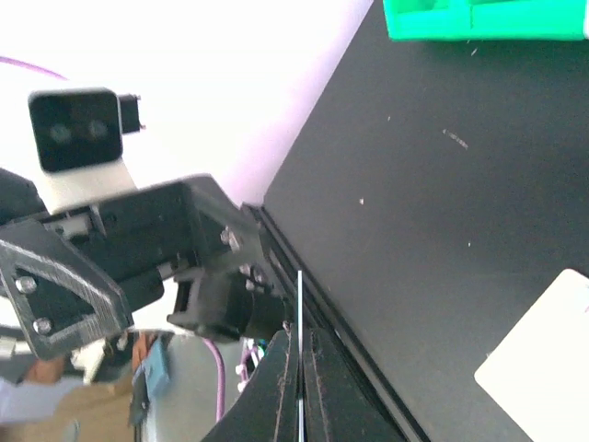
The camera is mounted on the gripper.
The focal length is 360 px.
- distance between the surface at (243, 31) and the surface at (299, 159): 23.1 centimeters
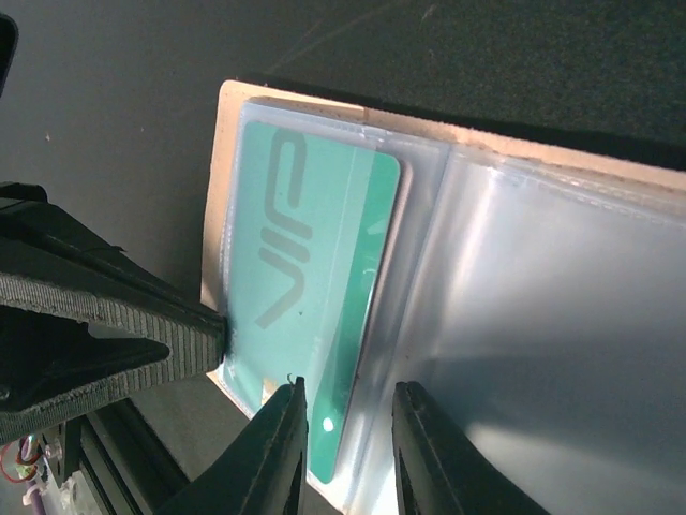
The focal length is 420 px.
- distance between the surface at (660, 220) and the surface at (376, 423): 7.0 centimeters
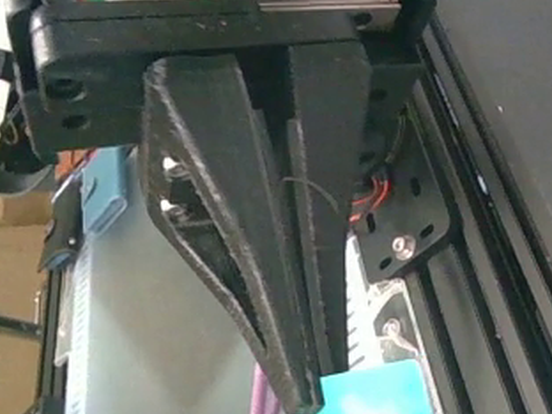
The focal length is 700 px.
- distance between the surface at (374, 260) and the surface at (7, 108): 107.4 centimeters
